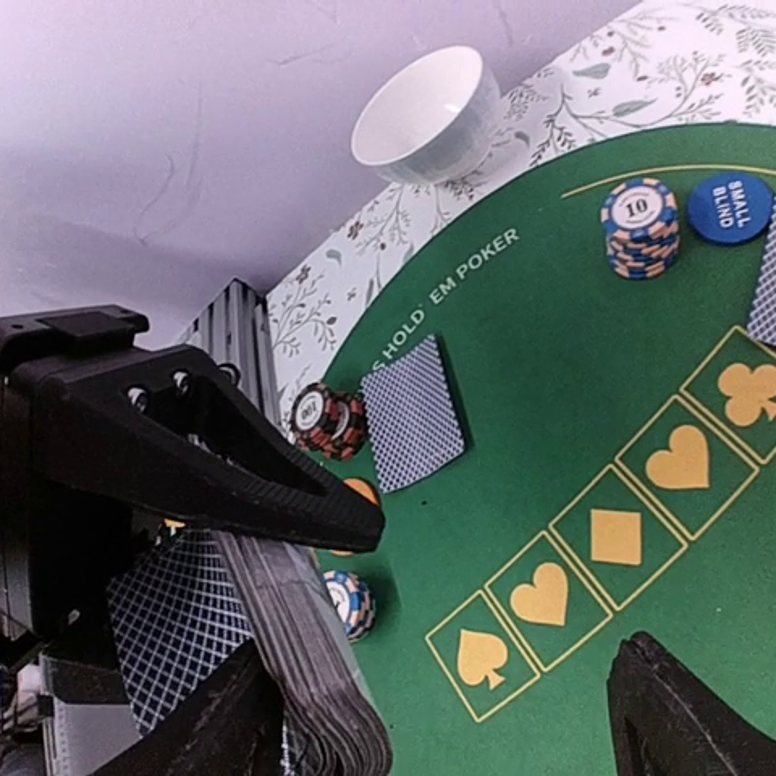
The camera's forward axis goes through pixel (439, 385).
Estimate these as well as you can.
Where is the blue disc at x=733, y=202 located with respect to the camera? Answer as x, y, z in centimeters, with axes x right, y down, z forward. (15.6, -9.6, 25.3)
